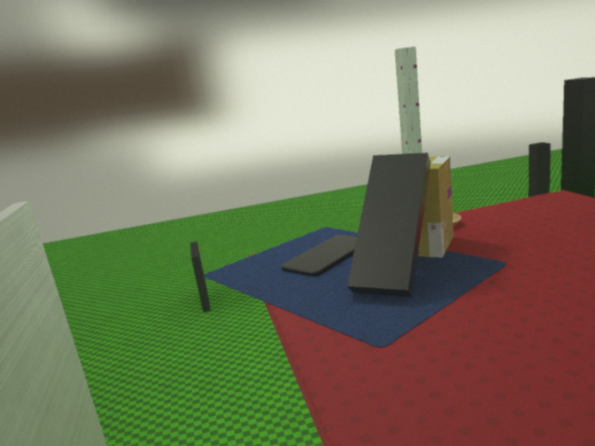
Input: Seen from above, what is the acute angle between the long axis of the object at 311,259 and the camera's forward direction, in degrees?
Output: 42
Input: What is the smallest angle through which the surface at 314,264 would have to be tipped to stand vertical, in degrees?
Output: 90
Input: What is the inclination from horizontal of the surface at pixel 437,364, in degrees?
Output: 0
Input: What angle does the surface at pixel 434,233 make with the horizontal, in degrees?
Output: 90
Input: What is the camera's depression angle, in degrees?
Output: 16
